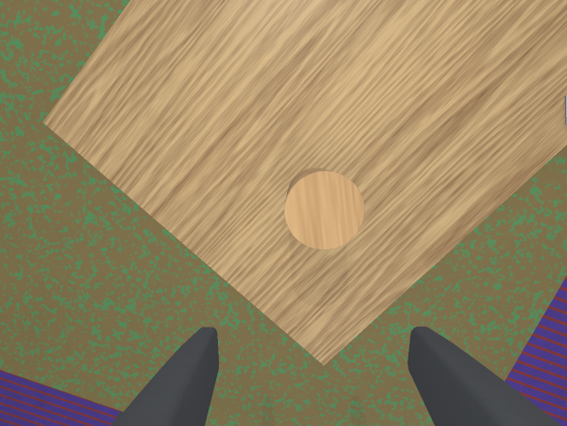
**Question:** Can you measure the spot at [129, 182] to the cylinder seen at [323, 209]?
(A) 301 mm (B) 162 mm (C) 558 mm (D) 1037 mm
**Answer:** B

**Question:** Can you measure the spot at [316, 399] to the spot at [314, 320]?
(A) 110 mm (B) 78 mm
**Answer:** B

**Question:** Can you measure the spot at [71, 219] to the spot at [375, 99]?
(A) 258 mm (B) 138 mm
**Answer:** A

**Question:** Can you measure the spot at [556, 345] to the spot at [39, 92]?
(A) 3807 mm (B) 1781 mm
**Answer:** B

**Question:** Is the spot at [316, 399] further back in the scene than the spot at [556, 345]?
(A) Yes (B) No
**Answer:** B

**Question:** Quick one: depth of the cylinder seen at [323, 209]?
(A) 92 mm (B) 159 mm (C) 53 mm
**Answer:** B

